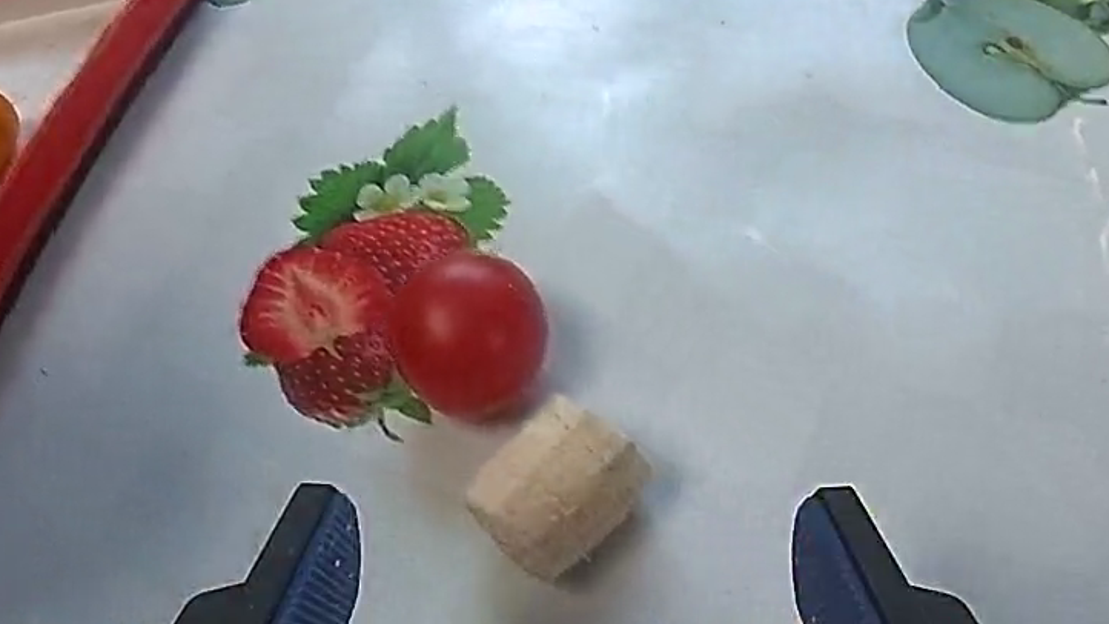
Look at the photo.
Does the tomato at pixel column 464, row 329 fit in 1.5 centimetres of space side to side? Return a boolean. false
